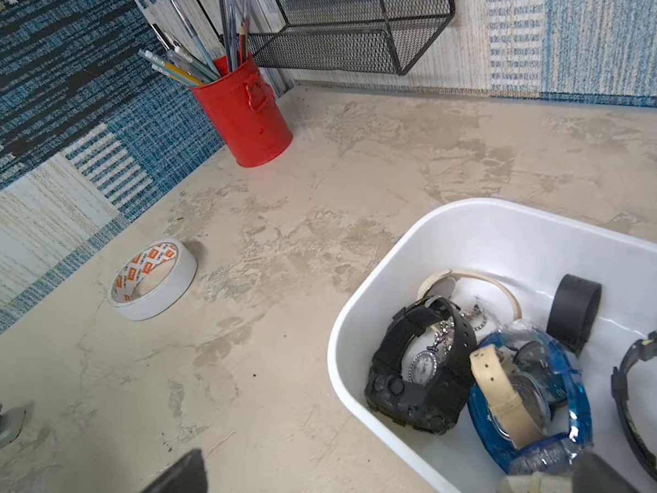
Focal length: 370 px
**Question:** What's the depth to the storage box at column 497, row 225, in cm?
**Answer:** Estimated at 25.6 centimetres.

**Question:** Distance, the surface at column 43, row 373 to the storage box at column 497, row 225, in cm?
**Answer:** My estimate is 48.6 centimetres.

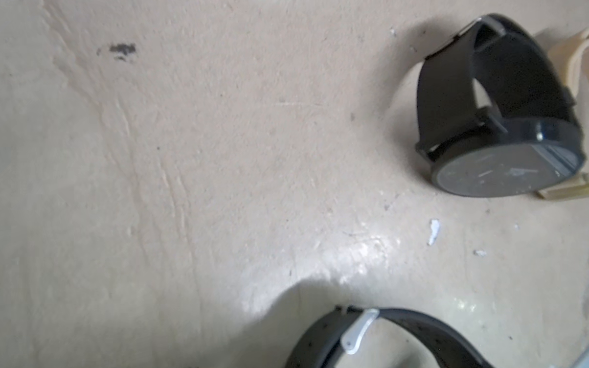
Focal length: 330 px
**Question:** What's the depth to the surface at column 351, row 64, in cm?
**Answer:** Estimated at 12.3 centimetres.

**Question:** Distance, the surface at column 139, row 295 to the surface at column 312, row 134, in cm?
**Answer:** My estimate is 7.2 centimetres.

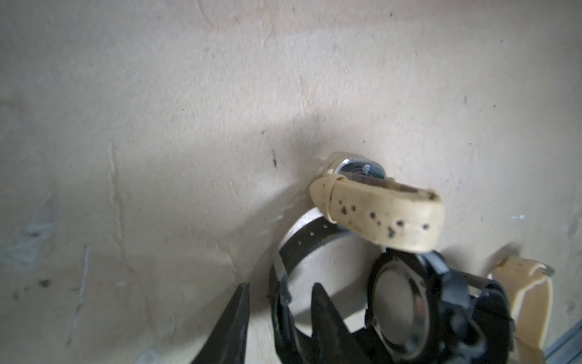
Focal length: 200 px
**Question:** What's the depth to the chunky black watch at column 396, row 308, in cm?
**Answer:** Estimated at 9.2 centimetres.

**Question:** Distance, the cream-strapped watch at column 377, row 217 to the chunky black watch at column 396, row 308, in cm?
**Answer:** My estimate is 6.0 centimetres.

